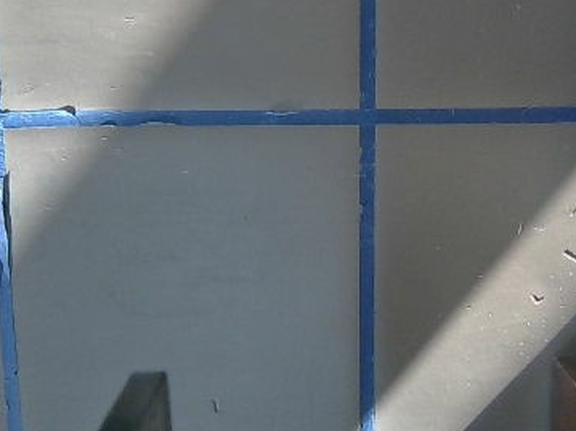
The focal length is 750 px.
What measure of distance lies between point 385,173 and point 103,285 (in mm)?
197

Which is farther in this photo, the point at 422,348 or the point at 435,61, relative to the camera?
the point at 422,348

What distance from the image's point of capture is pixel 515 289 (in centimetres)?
47.5

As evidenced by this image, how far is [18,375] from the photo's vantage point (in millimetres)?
514

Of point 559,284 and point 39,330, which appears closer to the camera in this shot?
point 559,284

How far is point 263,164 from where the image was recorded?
0.48m

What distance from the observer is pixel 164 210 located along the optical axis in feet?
1.60

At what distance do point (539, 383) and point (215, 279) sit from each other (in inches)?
8.77

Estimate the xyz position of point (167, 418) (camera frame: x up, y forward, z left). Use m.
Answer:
(-0.037, 0.138, 0.022)

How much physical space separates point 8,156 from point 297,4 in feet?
0.68

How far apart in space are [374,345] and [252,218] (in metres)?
0.12

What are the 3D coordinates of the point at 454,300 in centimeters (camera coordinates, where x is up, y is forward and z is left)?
(-5.5, 48.0, -10.8)

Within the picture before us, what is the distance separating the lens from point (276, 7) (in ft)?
1.51

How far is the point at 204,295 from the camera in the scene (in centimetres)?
49.4

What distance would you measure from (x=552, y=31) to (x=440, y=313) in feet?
0.63

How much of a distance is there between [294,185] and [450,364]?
0.510 ft

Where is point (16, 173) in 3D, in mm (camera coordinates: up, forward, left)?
(27, 491, 172)

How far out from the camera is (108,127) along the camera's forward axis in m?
0.48

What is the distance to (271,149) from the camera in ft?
1.56

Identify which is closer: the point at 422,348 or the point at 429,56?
the point at 429,56

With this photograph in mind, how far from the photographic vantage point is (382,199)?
473 mm
